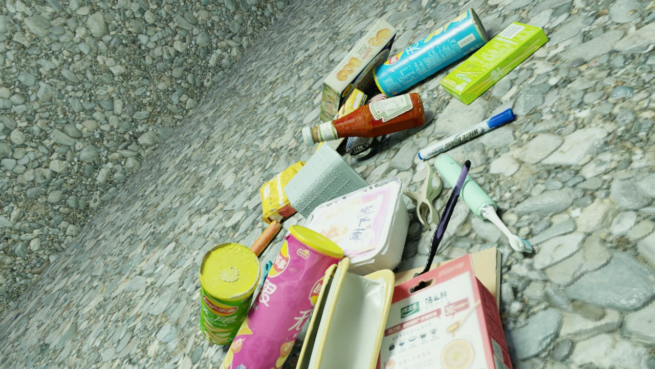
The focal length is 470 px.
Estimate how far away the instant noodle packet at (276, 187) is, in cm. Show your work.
Endpoints: (305, 162), (266, 222)
Physical size ≈ 14.1 cm
Size in pixels = √((305 - 266)² + (222 - 162)²) = 72 px
Distance from the camera = focal length · physical size / size in pixels = 470 · 14.1 / 72 = 92.0 cm
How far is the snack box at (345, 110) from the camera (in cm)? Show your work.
Endpoints: (354, 89), (318, 149)
Physical size ≈ 13.6 cm
Size in pixels = √((354 - 318)² + (149 - 89)²) = 70 px
Distance from the camera = focal length · physical size / size in pixels = 470 · 13.6 / 70 = 91.3 cm
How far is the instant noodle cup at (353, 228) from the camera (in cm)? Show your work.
Endpoints: (305, 224), (402, 188)
Physical size ≈ 14.0 cm
Size in pixels = √((402 - 305)² + (224 - 188)²) = 103 px
Distance from the camera = focal length · physical size / size in pixels = 470 · 14.0 / 103 = 63.9 cm
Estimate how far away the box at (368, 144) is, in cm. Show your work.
Endpoints: (386, 96), (353, 157)
Physical size ≈ 13.1 cm
Size in pixels = √((386 - 353)² + (157 - 96)²) = 69 px
Distance from the camera = focal length · physical size / size in pixels = 470 · 13.1 / 69 = 89.2 cm
